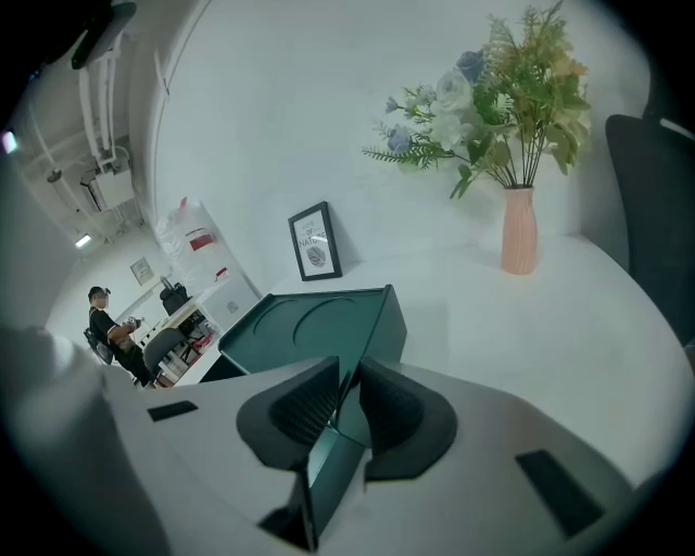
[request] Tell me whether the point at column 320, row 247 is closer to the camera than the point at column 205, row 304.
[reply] Yes.
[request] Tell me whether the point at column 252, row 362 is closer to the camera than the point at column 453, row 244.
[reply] Yes.
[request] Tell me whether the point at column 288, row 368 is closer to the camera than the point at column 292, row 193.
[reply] Yes.
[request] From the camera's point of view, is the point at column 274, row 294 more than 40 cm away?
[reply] No.
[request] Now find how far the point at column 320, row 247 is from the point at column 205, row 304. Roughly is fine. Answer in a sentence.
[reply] I get 72 cm.
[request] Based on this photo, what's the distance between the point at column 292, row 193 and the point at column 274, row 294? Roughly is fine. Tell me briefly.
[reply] 31 cm or so.
